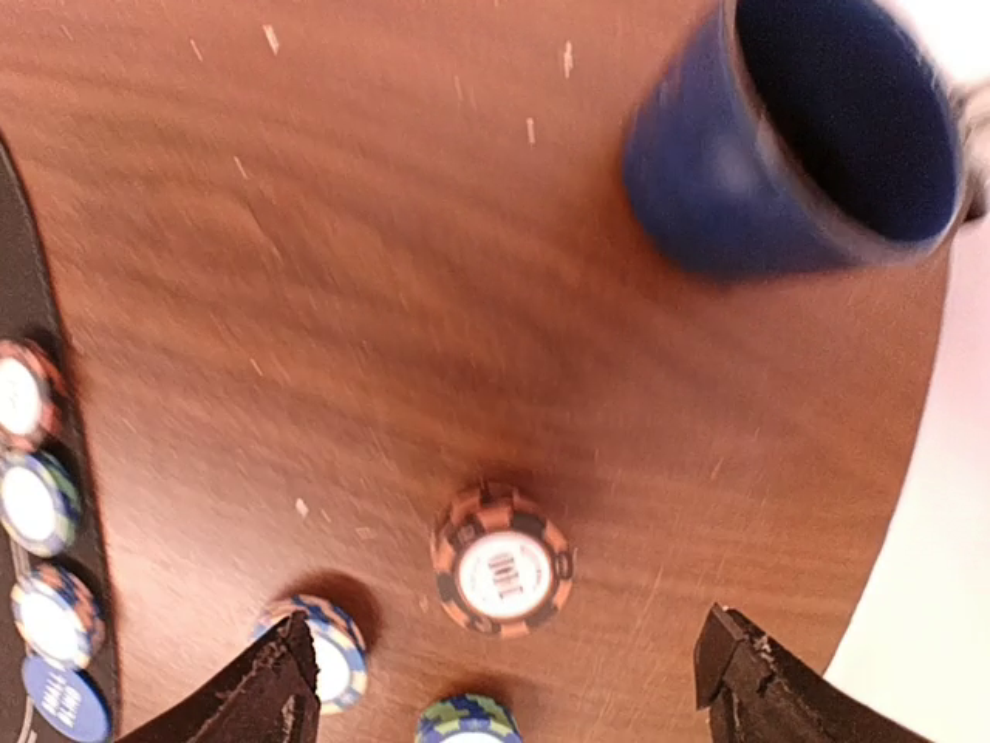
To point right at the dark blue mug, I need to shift 2.2 inches to the right and 3.2 inches up.
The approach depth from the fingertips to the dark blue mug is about 1.6 inches.
